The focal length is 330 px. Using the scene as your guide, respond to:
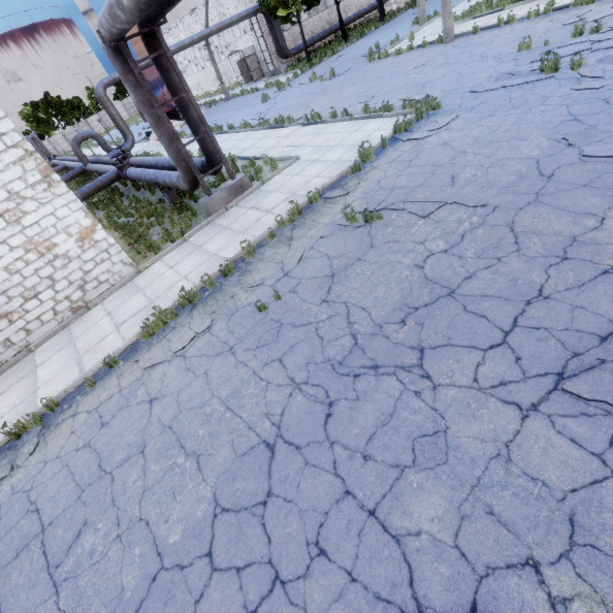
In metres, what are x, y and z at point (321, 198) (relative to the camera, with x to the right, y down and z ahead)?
(0.40, -2.91, 8.87)

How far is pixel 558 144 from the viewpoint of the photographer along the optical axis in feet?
22.0

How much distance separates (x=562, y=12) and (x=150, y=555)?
20.6 meters

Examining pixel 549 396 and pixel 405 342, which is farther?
pixel 405 342

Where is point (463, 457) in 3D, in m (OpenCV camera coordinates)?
(1.60, 1.53, 3.41)

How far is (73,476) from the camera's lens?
506 centimetres

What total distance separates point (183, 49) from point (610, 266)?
106 feet

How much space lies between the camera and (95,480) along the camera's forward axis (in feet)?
15.9

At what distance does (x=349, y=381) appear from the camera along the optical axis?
14.8 ft

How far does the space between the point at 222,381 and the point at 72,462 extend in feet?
8.92

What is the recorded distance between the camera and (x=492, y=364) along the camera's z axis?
3.99 metres

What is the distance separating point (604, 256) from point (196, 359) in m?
6.39

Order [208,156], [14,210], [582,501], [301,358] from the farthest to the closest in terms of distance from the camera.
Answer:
1. [208,156]
2. [14,210]
3. [301,358]
4. [582,501]

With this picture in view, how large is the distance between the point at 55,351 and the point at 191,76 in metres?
49.6

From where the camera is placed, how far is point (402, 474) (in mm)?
3497

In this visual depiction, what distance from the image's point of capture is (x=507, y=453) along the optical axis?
3304 mm

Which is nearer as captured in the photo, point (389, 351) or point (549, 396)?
point (549, 396)

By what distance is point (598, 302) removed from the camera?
13.4 feet

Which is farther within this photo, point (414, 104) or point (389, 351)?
point (414, 104)

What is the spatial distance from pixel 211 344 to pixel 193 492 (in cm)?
260

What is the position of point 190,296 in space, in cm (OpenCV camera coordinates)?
(-259, -22, 729)

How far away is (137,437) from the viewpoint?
5.17m

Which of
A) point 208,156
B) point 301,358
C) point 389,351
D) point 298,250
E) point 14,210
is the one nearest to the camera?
point 389,351
